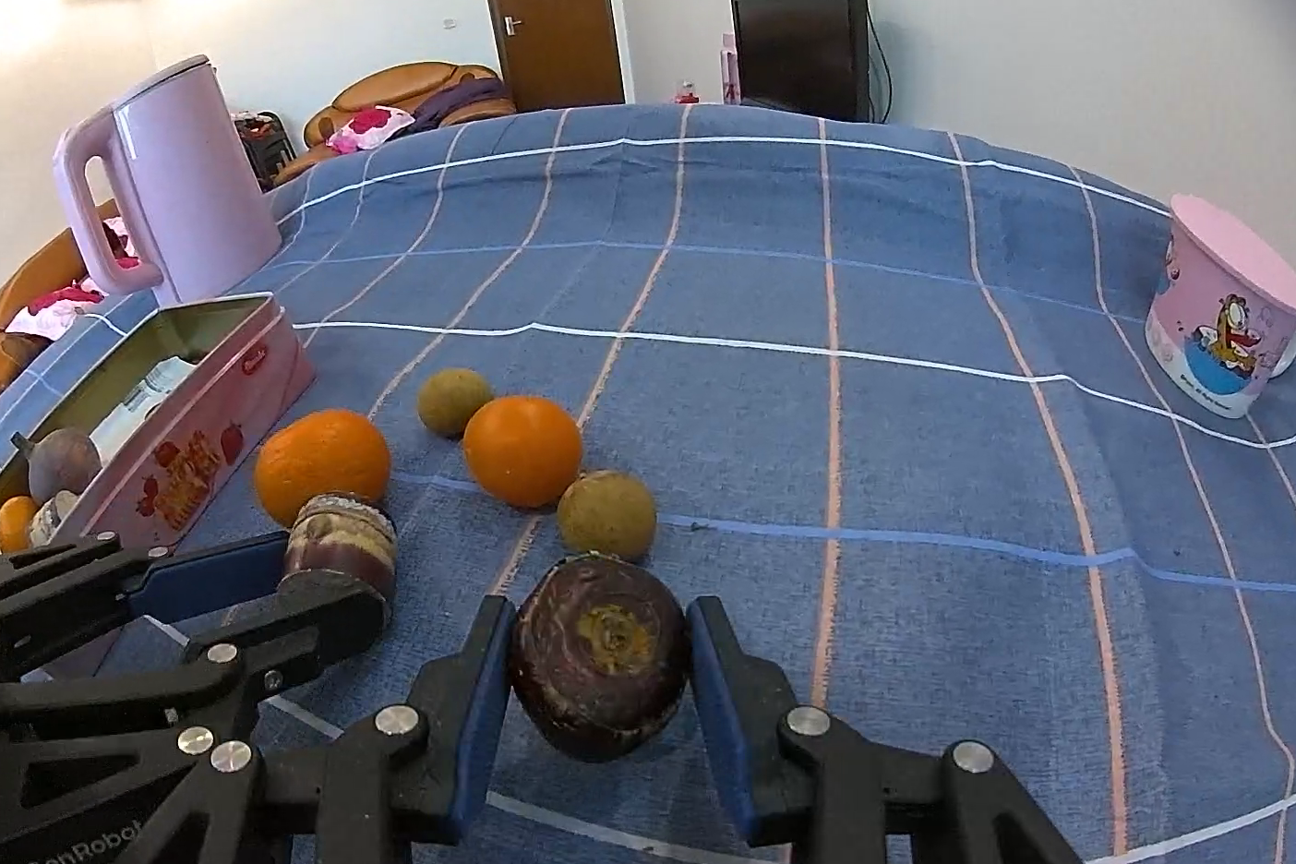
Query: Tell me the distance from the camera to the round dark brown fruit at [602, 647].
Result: The round dark brown fruit at [602, 647] sits about 102mm away.
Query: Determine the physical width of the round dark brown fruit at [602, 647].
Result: The round dark brown fruit at [602, 647]: about 35mm.
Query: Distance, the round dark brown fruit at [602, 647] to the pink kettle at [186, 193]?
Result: It comes to 481mm.
